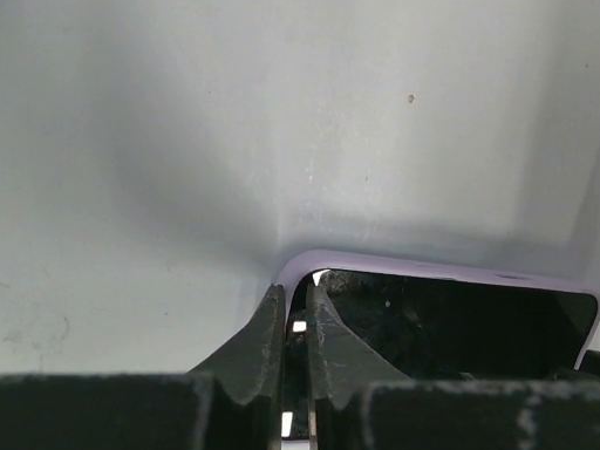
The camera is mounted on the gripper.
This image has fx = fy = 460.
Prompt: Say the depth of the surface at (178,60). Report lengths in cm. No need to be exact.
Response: About 12 cm.

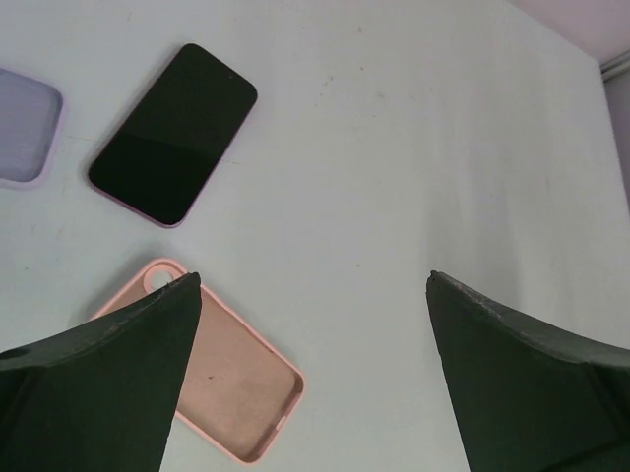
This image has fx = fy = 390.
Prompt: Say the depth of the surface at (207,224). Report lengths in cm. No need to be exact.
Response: About 29 cm.

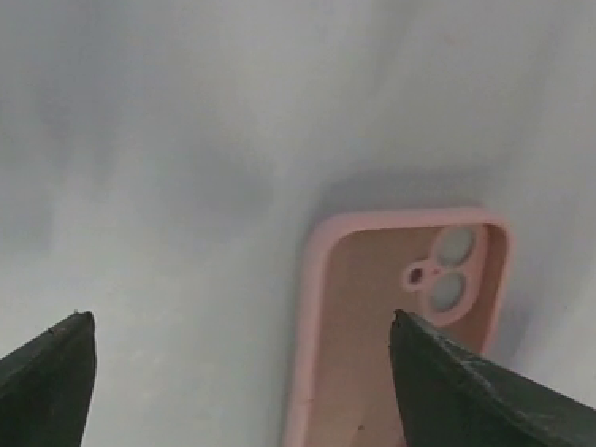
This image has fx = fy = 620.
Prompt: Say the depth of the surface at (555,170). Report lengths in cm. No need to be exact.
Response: About 22 cm.

